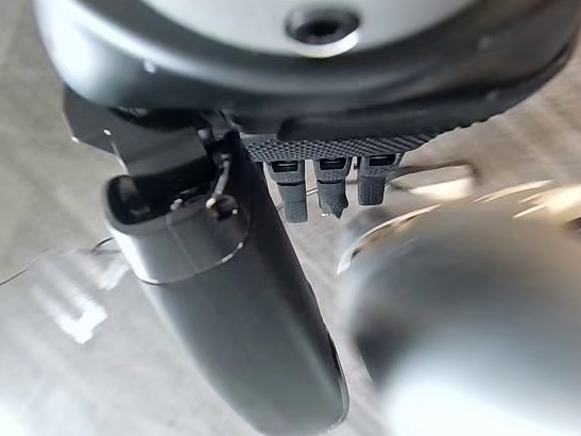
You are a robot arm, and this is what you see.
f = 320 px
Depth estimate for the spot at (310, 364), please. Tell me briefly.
The spot at (310, 364) sits 7.7 cm from the camera.
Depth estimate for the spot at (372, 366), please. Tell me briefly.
The spot at (372, 366) sits 12.2 cm from the camera.
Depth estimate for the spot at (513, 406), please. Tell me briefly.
The spot at (513, 406) sits 7.7 cm from the camera.
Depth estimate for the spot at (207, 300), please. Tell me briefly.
The spot at (207, 300) sits 6.5 cm from the camera.
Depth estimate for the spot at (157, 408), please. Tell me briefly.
The spot at (157, 408) sits 86.8 cm from the camera.
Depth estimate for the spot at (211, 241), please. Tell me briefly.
The spot at (211, 241) sits 6.0 cm from the camera.
